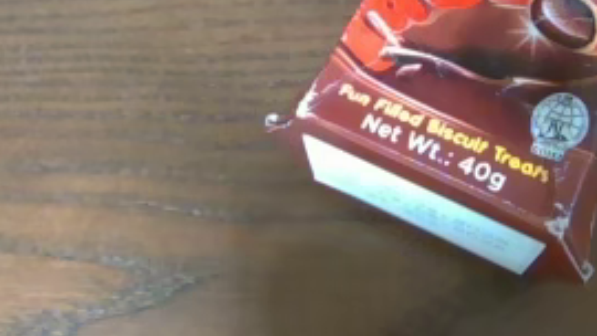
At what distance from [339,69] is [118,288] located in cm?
8.3

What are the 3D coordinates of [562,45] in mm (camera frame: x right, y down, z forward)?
(52, -24, 140)

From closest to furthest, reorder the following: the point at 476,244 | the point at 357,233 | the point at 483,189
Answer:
the point at 483,189 → the point at 476,244 → the point at 357,233

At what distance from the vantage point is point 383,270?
179 millimetres

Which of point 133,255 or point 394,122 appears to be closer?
point 394,122

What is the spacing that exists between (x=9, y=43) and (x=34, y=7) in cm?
1.3

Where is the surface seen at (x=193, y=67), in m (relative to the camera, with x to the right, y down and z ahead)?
(-0.029, -0.028, 0.201)

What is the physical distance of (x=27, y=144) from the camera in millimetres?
199

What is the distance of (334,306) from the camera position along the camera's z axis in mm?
177

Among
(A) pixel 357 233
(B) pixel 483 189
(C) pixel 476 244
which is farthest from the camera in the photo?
(A) pixel 357 233

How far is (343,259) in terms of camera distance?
0.181 meters

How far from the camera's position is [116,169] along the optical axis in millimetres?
194

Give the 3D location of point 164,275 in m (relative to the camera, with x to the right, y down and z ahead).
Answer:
(-0.034, 0.027, 0.184)

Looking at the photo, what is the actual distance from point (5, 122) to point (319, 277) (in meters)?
0.098

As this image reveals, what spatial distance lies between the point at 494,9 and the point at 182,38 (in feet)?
0.307

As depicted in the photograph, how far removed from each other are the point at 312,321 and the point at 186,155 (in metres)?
0.055

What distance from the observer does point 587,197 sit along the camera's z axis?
136 millimetres

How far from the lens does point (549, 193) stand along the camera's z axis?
0.133 metres

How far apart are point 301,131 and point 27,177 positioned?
0.089m

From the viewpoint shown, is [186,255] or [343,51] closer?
[343,51]

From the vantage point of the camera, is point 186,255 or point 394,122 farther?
point 186,255

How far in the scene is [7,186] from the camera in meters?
0.196

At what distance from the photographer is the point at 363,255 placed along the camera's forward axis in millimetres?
180
